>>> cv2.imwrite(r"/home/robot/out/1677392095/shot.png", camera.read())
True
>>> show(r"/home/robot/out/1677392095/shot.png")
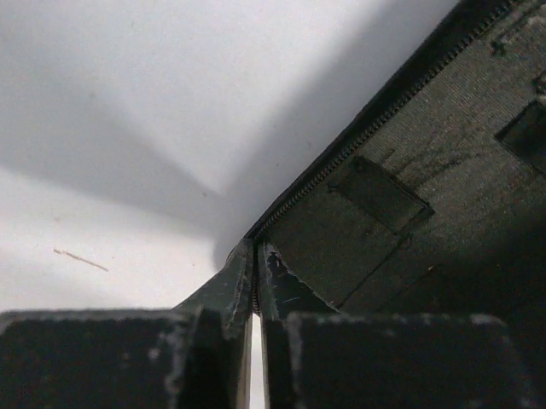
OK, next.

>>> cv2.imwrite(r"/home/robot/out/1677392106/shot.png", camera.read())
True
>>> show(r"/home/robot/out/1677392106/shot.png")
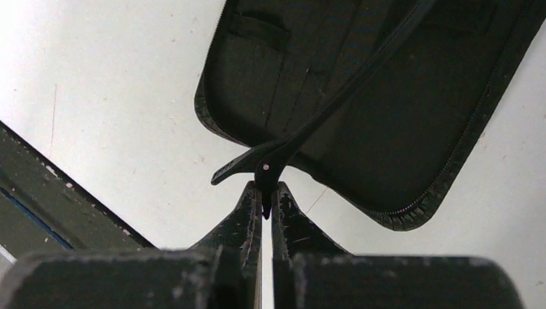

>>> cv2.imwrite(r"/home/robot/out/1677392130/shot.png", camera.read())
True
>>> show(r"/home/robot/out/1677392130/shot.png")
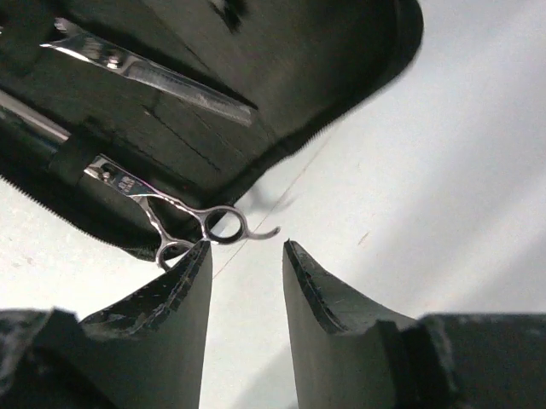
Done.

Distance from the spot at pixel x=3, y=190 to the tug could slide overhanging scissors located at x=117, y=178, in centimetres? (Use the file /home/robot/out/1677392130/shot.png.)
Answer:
The straight-line distance between the tug could slide overhanging scissors located at x=117, y=178 and the spot at pixel x=3, y=190 is 6.4 centimeters.
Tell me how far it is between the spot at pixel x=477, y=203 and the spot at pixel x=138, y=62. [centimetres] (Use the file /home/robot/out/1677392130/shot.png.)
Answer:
As the crow flies, the spot at pixel x=477, y=203 to the spot at pixel x=138, y=62 is 23.0 centimeters.
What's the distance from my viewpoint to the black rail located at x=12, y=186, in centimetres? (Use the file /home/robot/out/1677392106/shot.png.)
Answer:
From the lens, the black rail located at x=12, y=186 is about 36.2 centimeters away.
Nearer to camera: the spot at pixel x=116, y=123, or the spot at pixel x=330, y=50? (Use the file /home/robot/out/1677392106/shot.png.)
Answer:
In the depth comparison of the spot at pixel x=116, y=123 and the spot at pixel x=330, y=50, the closer one is the spot at pixel x=330, y=50.
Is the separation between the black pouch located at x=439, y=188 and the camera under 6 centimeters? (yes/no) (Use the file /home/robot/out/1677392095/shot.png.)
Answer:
No.
